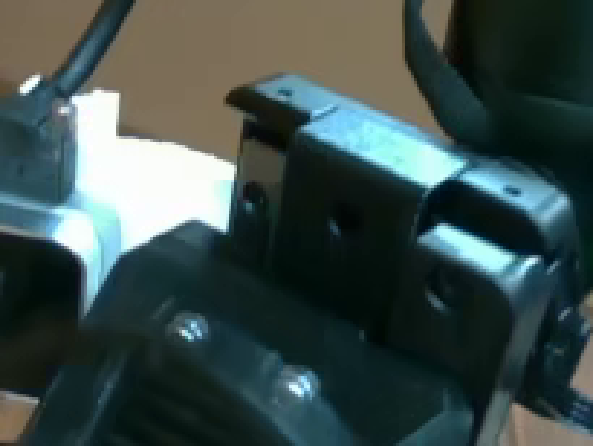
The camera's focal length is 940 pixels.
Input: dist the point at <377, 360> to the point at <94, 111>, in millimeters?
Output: About 92mm.
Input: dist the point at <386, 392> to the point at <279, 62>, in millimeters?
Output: About 776mm.
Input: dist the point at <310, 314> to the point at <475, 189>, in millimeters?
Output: About 34mm.
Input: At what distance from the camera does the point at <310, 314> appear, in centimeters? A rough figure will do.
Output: About 16cm.
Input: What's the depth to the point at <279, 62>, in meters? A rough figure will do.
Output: About 0.90m.
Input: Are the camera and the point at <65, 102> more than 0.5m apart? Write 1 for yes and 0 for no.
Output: 0
